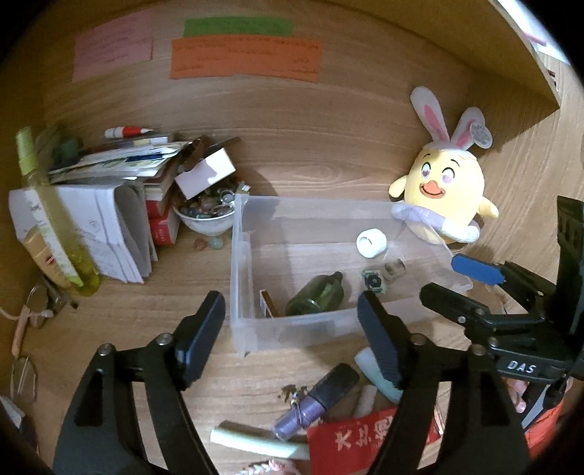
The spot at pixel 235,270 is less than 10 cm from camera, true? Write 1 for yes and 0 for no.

0

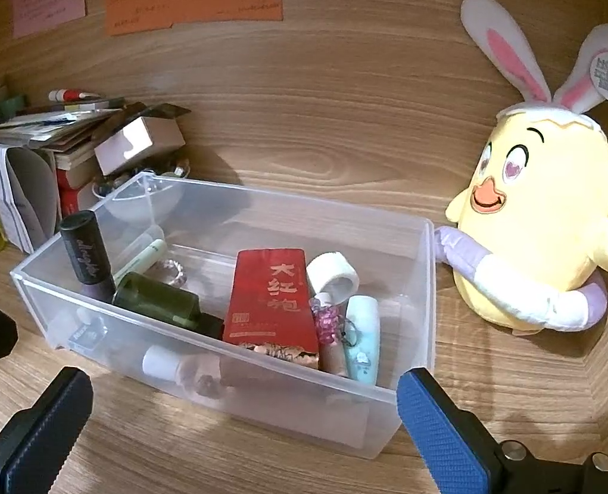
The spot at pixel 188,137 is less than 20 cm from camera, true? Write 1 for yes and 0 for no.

0

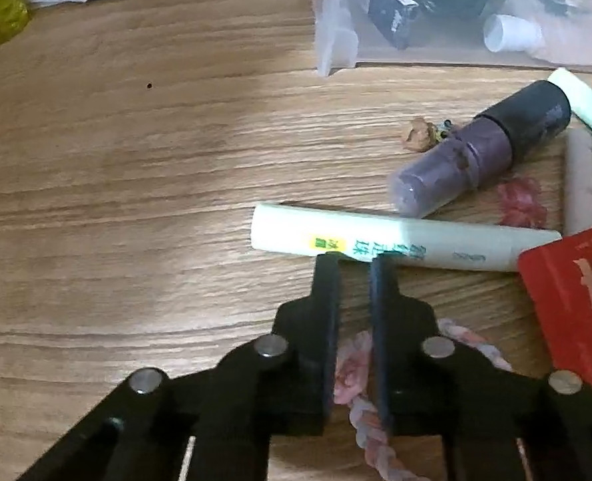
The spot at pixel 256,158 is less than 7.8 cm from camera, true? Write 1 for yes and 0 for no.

0

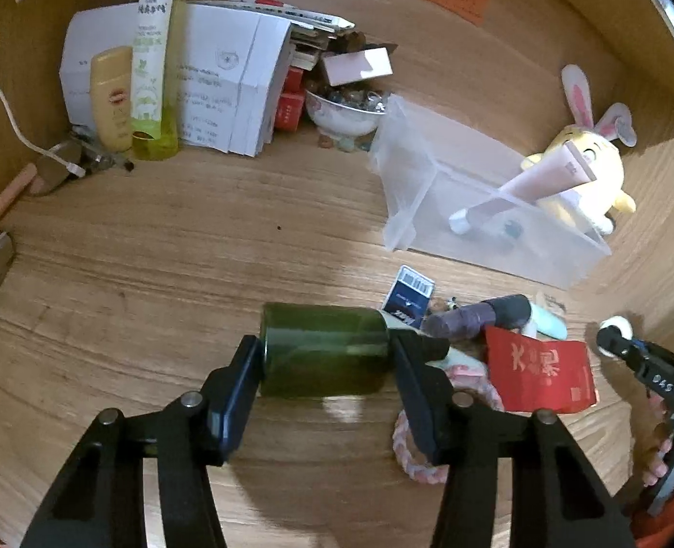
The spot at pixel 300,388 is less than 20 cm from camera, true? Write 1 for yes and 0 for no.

1

